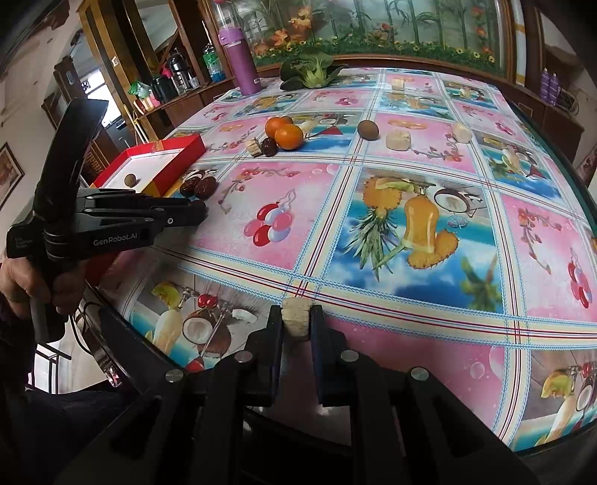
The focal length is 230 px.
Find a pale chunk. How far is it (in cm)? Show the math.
Location: (296, 317)
Opposite edges: (292, 337), (298, 296)
Apparent size = √((298 − 292)² + (337 − 296)²) = 41 px
Actual size ≈ 2.2 cm
Depth = focal length × actual size ÷ apparent size = 230 × 2.2 ÷ 41 = 12.3 cm
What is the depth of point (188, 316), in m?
0.144
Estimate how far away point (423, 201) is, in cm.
16.3
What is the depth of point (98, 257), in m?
0.190
